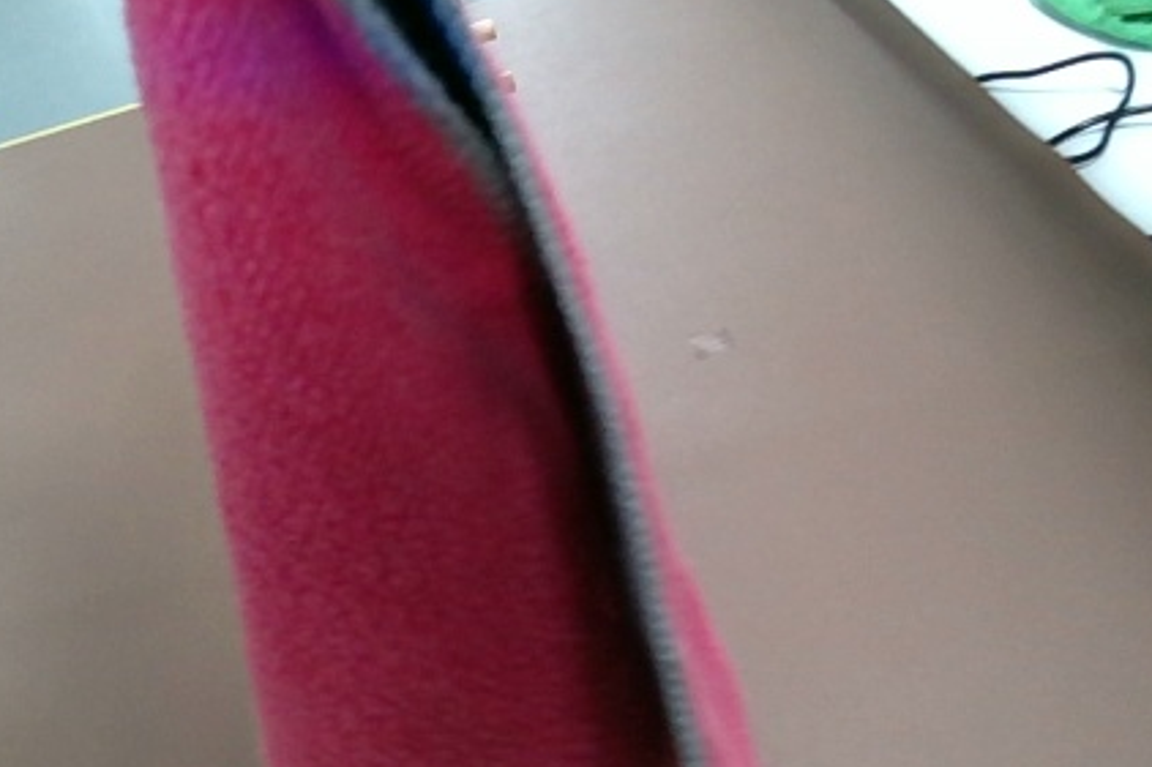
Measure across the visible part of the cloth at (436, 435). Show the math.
Physical span ≈ 6.4 cm
Edge pixels: (215, 481), (627, 396)
Apparent span = √((627 - 215)² + (481 - 396)²) = 421 px
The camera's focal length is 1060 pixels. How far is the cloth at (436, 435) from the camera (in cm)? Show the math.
Distance = focal length · physical span / apparent span = 1060 · 6.4 / 421 = 16.1 cm
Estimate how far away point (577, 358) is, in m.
0.158
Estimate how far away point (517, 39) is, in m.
1.076
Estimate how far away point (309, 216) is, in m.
0.140
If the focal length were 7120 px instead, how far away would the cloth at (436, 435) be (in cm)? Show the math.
Distance = focal length · physical span / apparent span = 7120 · 6.4 / 421 = 108.2 cm
